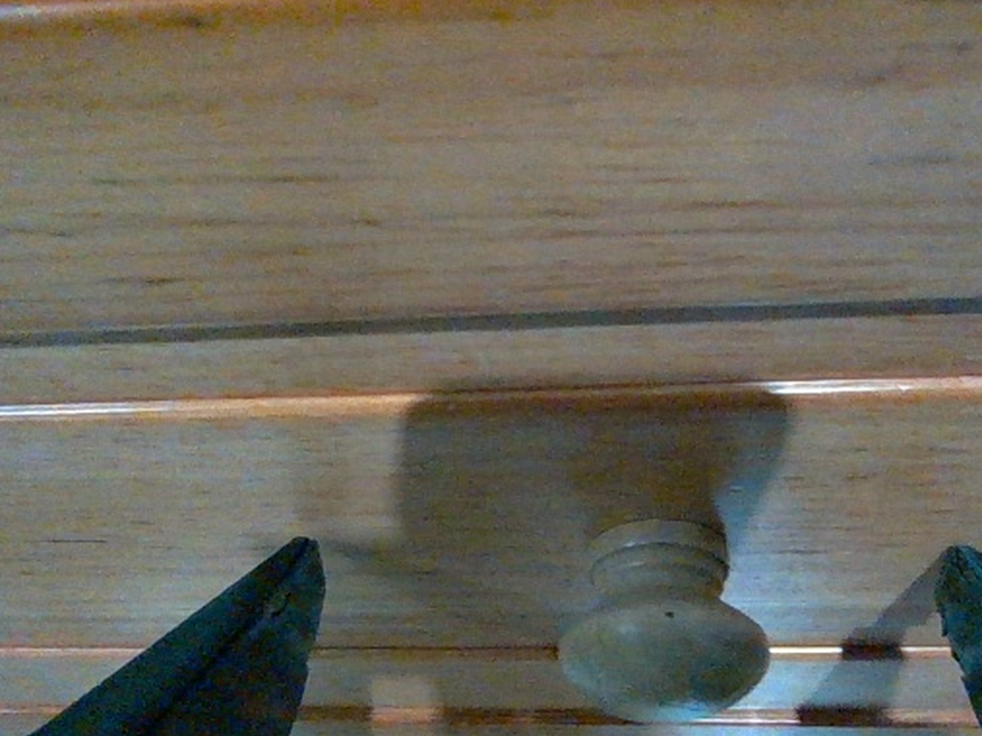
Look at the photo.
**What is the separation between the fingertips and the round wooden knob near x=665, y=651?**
20 mm

